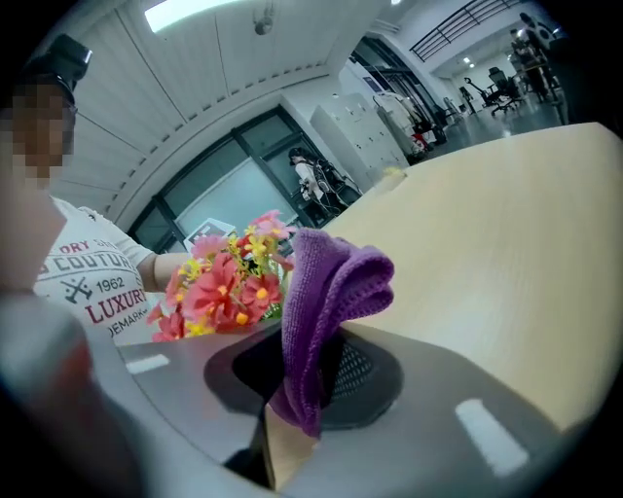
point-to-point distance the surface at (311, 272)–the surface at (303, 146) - 295 centimetres
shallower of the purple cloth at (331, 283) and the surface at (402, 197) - the purple cloth at (331, 283)
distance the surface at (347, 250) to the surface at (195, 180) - 309 centimetres
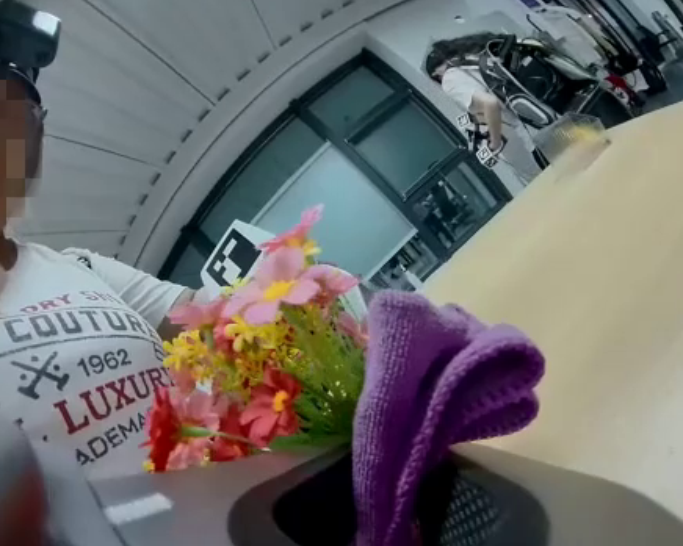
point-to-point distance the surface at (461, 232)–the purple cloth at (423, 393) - 260 centimetres
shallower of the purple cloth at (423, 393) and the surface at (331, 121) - the purple cloth at (423, 393)
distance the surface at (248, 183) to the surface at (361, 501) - 308 centimetres
